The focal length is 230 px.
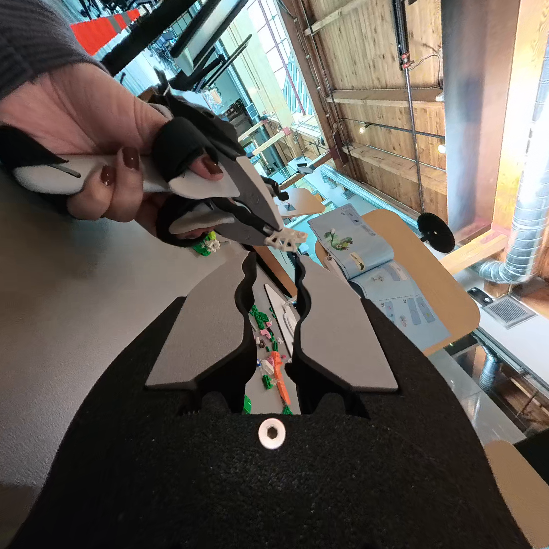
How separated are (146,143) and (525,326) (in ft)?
15.006

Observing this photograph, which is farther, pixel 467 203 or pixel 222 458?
pixel 467 203

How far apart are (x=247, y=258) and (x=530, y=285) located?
481.0cm

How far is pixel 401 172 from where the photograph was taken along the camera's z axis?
4.313 meters

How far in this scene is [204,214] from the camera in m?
0.174

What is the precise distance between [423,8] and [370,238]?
386.7 cm

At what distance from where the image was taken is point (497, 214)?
101.99 inches

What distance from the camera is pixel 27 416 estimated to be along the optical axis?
3.59 inches

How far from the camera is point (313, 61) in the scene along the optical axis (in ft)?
16.086

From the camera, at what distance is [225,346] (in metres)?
0.073

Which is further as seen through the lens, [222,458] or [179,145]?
[179,145]

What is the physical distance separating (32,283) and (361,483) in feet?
0.537

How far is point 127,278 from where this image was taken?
179 millimetres

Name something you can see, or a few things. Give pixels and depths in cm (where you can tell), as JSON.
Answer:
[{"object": "green build", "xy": [205, 243]}, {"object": "open instruction booklet", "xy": [371, 267], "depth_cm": 52.3}]

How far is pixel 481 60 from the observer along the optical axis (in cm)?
166.6

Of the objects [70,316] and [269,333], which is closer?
[70,316]

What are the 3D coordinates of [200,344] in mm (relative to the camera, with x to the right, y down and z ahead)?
(-23, 22, 73)

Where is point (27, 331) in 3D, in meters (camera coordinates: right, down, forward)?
(-0.113, 0.026, 0.105)
